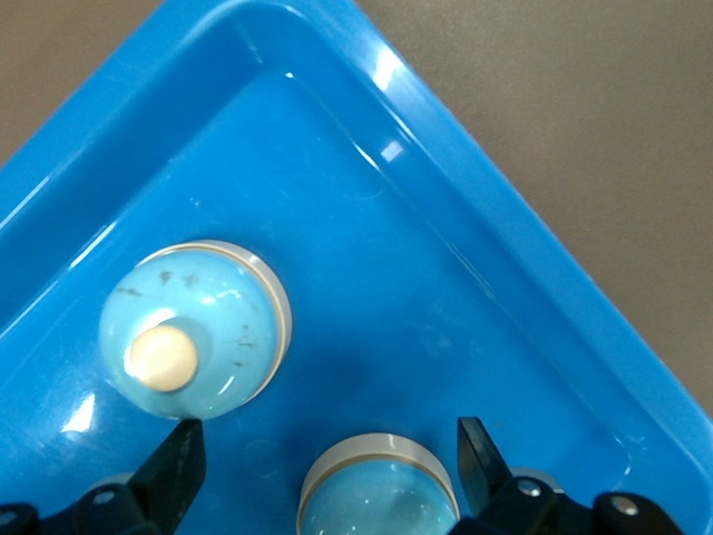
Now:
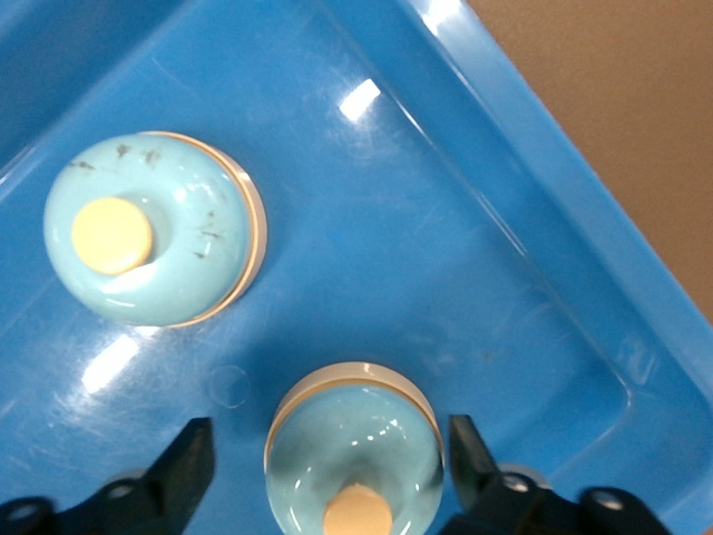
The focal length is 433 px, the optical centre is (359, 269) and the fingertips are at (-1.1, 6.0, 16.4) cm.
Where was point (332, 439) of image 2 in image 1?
[359, 513]
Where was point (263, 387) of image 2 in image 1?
[292, 458]
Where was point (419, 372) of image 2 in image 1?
[437, 440]
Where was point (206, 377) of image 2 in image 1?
[242, 450]
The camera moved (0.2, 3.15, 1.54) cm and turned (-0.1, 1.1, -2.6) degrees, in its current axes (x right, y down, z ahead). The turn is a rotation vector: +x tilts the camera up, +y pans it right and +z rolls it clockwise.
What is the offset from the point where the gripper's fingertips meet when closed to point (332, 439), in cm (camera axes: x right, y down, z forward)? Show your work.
Match in image 1: (359, 513)
Lens distortion: small
Without the rotation = (359, 513) rotated by (0.1, -1.1, 2.6) degrees = (340, 512)
Parallax in y = 512 - 439 = 73 px
Pixels from centre = 512 - 269 = 243 px
Depth = (focal length * move down - pixels from centre * move ahead) / parallax = (433 * 3.15 - 243 * 1.54) / 73 = (1363.95 - 374.22) / 73 = 989.73 / 73 = 13.6 cm
Right of the camera = (x - centre x) * depth / focal length = (332 - 359) * 13.6 / 433 = -0.8 cm
Down from the camera = (y - centre y) * depth / focal length = (439 - 269) * 13.6 / 433 = 5.3 cm
Offset = (right, down, depth) - fingertips = (-0.8, 5.3, 13.6) - (-1.1, 6.0, 16.4) = (0.3, -0.7, -2.8) cm
Is that point where the fingertips would close? maybe
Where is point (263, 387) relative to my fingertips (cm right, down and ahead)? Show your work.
Match in image 1: (292, 458)
Lens distortion: small
Without the rotation = (292, 458) rotated by (0.1, -1.1, 2.6) degrees = (275, 454)
Parallax in y = 454 - 387 = 67 px
Pixels from centre = 454 - 269 = 185 px
Depth = (focal length * move down - pixels from centre * move ahead) / parallax = (433 * 3.15 - 185 * 1.54) / 67 = (1363.95 - 284.9) / 67 = 1079.05 / 67 = 16.1 cm
Right of the camera = (x - centre x) * depth / focal length = (263 - 359) * 16.1 / 433 = -3.6 cm
Down from the camera = (y - centre y) * depth / focal length = (387 - 269) * 16.1 / 433 = 4.4 cm
Offset = (right, down, depth) - fingertips = (-3.6, 4.4, 16.1) - (-1.1, 6.0, 16.4) = (-2.5, -1.6, -0.3) cm
Is that point where the fingertips would close? maybe
